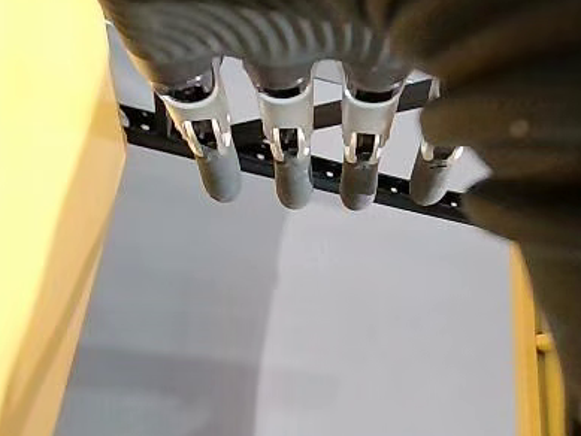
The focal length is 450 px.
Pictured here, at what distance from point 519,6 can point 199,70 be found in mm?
74

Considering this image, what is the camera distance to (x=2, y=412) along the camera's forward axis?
1.079ft

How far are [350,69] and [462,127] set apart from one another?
0.142ft

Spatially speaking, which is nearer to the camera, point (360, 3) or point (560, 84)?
point (560, 84)

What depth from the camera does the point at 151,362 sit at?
0.741 metres

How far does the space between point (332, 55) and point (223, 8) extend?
2.1 cm

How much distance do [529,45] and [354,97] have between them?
7.8 centimetres

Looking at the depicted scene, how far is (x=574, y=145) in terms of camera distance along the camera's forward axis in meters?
0.047

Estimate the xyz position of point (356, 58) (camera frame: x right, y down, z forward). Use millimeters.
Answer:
(13, -30, 91)

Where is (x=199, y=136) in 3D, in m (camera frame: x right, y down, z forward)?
(-0.028, -0.025, 0.151)

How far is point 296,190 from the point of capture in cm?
17.3

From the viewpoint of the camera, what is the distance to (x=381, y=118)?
13.7cm

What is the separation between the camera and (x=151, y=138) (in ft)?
1.966

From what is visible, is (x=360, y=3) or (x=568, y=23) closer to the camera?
(x=568, y=23)

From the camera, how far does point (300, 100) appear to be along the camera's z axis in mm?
131

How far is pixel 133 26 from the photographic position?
0.091 meters

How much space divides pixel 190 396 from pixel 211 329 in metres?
0.117

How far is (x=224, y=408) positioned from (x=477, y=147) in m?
0.759

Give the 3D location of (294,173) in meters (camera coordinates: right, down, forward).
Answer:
(0.002, -0.015, 0.167)

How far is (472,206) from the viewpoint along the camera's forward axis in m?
0.065
